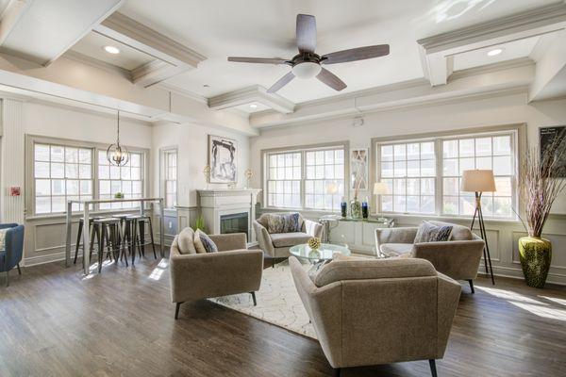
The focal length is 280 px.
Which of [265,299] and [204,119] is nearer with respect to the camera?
[265,299]

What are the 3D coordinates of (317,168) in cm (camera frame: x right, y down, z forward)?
(76, -45, 607)

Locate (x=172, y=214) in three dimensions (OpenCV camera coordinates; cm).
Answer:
(-248, 58, 617)

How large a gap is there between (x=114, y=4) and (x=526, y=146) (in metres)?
5.28

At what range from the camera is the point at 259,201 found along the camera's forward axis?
22.5ft

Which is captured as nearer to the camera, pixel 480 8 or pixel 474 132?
pixel 480 8

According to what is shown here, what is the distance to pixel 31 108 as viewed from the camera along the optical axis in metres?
4.69

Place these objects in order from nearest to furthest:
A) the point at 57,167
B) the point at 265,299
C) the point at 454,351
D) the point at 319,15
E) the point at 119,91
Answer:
the point at 454,351, the point at 319,15, the point at 265,299, the point at 119,91, the point at 57,167

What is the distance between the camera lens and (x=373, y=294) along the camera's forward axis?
1782mm

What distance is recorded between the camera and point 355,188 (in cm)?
544

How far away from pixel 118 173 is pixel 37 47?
3.58 metres

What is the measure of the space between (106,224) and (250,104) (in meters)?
3.30

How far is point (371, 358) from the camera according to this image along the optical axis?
184cm

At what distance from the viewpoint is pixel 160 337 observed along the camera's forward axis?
2494mm

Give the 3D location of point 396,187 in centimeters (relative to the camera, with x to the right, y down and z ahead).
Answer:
(213, -3, 517)

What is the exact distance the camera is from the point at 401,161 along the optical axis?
202 inches

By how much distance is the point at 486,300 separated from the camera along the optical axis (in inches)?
129

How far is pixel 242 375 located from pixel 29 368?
1608mm

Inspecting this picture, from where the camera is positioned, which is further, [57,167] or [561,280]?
[57,167]

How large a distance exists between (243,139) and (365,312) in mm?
5571

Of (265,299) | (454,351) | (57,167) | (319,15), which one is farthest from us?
(57,167)

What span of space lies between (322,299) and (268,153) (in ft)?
17.0

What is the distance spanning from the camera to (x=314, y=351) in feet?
7.55
